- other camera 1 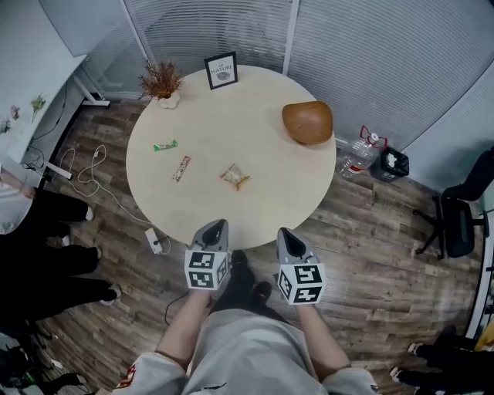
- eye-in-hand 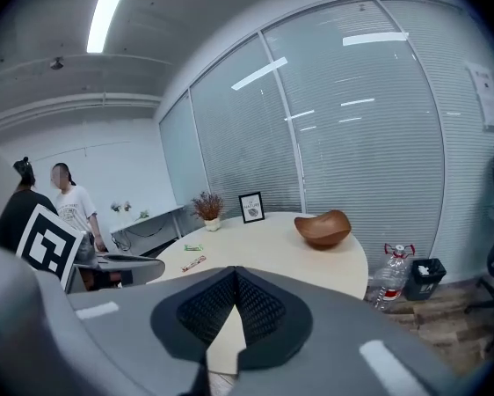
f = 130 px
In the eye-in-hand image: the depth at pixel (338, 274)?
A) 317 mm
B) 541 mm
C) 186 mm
A
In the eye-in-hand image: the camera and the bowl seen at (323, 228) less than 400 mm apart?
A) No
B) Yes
A
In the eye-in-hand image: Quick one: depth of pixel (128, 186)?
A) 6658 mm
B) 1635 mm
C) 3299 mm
B
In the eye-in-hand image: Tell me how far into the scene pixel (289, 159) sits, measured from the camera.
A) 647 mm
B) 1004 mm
B
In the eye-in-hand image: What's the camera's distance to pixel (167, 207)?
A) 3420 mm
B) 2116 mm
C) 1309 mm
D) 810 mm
B
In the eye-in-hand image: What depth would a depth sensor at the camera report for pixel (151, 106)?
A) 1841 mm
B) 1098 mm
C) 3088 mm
A
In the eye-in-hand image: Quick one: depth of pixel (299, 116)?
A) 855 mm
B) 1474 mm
A
